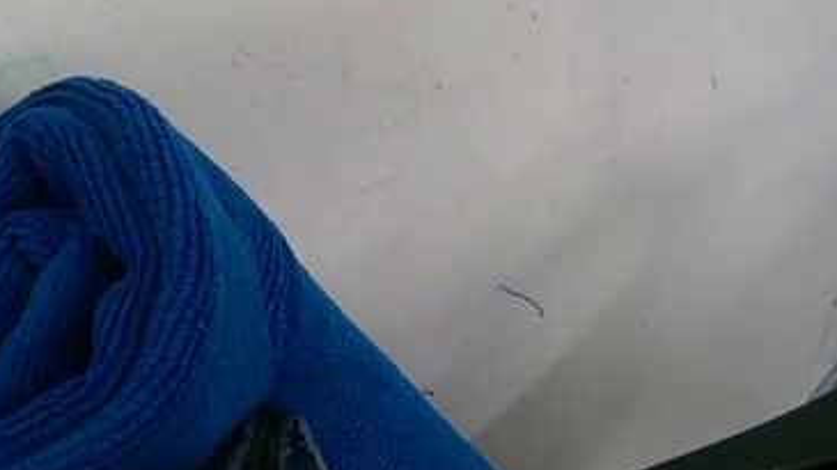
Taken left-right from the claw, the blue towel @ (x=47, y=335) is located 0.031 m left.
